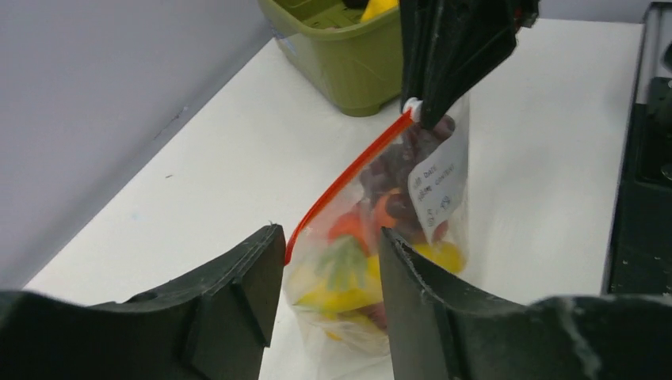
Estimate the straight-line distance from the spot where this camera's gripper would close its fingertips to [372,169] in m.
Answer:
0.09

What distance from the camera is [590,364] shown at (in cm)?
3.1

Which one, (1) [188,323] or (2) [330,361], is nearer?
(1) [188,323]

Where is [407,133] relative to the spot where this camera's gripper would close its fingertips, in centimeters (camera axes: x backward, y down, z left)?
(-9.2, -5.9, -5.2)

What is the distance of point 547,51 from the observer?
1.913ft

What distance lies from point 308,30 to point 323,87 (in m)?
0.12

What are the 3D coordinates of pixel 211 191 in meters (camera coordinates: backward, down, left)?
(-0.555, -0.004, 0.208)

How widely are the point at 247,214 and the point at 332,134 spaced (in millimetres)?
188

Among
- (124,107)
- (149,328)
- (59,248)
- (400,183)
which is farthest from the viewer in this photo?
(124,107)

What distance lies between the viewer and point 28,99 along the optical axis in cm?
49.5

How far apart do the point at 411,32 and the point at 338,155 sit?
1.080ft

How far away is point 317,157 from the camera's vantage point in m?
0.55

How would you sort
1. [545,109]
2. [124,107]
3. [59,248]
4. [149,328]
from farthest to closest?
[124,107] > [59,248] > [545,109] > [149,328]

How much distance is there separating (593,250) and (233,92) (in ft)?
2.17

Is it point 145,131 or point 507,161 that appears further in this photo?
point 145,131

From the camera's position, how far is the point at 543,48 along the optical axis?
58.9 centimetres

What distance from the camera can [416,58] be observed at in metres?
0.23

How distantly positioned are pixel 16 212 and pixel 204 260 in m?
0.31

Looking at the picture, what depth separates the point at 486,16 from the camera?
0.20 metres

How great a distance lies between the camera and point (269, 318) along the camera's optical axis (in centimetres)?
13.3

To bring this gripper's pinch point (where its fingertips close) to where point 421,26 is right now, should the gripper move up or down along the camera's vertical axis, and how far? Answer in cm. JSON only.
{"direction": "up", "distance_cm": 12.2}

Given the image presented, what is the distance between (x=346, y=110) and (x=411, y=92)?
34.5cm

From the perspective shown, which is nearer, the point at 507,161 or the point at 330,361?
the point at 330,361

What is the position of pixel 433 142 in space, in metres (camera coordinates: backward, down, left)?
(-0.247, -0.037, -0.066)

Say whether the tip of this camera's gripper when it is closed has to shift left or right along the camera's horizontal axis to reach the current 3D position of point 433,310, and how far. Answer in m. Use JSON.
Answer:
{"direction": "right", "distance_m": 0.023}

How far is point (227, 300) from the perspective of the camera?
0.293 feet

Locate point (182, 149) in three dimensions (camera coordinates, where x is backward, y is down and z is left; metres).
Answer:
(-0.633, -0.083, 0.292)
